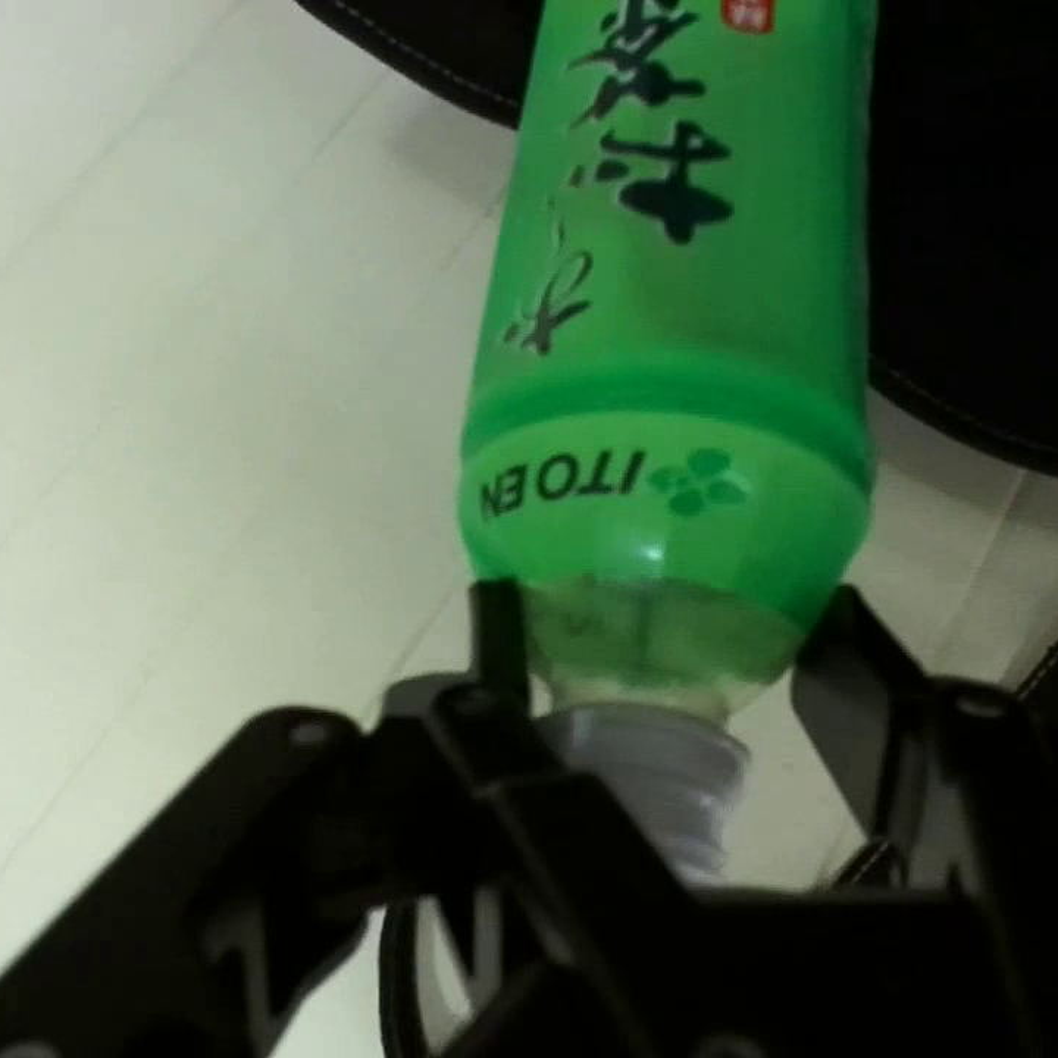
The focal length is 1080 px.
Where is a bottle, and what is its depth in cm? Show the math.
Position in the image: (664, 450)
Edges: (463, 440), (869, 440)
Apparent span = 869 − 463 = 406 px
Actual span ≈ 6.0 cm
Distance from the camera = focal length × actual span / apparent span = 1080 × 6.0 / 406 = 16.0 cm
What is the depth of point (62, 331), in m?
0.458
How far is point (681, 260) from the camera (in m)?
0.162
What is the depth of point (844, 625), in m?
0.150
